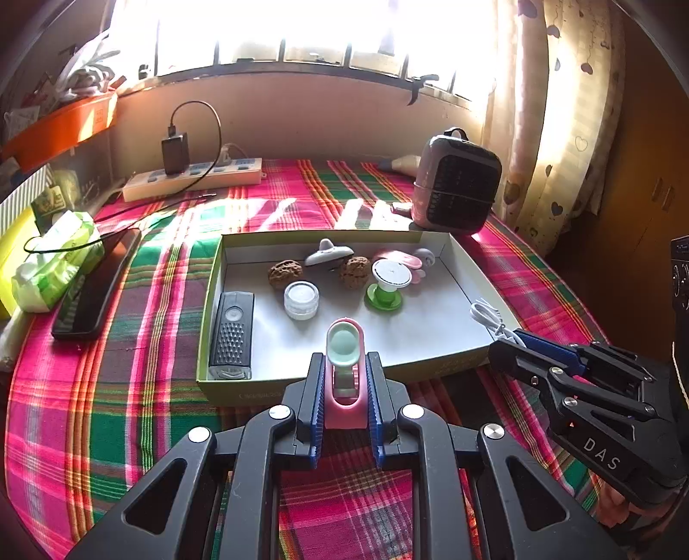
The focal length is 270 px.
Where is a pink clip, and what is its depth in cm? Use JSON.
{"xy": [345, 413], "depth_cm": 9.8}
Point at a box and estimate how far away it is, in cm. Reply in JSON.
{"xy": [431, 337], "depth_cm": 21.4}
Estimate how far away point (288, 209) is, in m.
0.330
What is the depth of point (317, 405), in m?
0.084
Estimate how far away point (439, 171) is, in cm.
28.5
